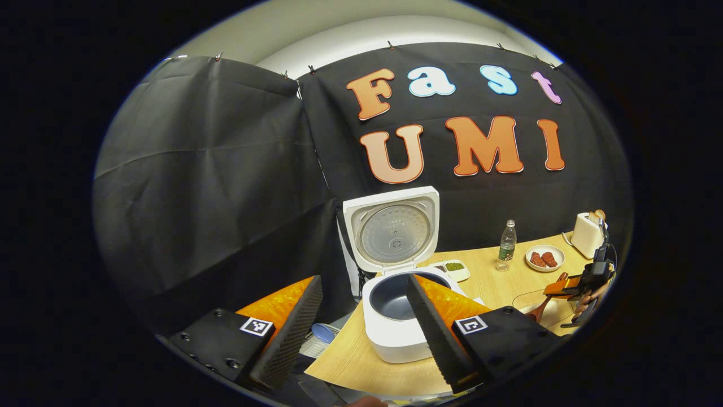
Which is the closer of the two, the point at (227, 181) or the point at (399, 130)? The point at (227, 181) is closer to the camera.
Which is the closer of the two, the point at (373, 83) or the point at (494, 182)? The point at (494, 182) is closer to the camera.
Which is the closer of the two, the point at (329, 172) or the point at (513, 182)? The point at (513, 182) is closer to the camera.
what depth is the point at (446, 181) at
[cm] Its depth is about 76.0 centimetres.
